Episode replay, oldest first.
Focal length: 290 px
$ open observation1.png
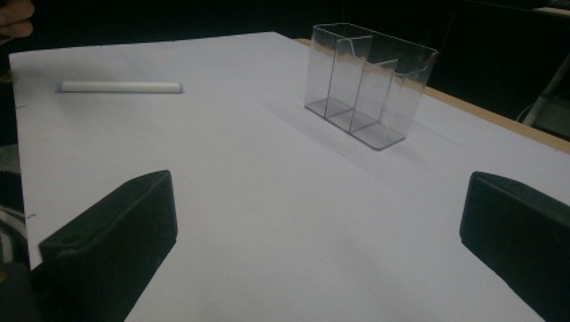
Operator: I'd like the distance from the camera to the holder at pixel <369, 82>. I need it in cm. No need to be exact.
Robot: 29 cm
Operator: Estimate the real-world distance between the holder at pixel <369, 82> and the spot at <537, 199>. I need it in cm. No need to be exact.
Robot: 24 cm
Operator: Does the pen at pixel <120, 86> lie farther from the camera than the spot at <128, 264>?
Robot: yes
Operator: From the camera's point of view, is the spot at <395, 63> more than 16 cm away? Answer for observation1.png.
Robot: yes
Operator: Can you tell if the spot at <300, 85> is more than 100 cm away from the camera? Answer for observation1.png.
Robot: no
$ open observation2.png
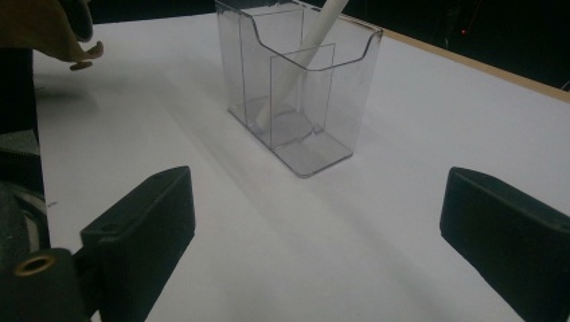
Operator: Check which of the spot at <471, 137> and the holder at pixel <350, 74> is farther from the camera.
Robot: the spot at <471, 137>
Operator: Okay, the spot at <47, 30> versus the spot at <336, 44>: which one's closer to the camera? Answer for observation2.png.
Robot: the spot at <336, 44>
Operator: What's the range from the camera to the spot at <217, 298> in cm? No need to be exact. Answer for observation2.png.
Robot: 15 cm
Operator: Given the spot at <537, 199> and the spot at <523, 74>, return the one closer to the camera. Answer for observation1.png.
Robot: the spot at <537, 199>
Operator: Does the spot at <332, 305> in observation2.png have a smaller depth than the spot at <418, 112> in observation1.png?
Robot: yes
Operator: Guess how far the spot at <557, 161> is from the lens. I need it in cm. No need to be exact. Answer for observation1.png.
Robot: 33 cm
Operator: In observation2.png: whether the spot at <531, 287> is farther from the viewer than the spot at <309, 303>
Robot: no
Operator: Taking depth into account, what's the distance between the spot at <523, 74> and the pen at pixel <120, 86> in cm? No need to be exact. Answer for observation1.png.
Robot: 181 cm
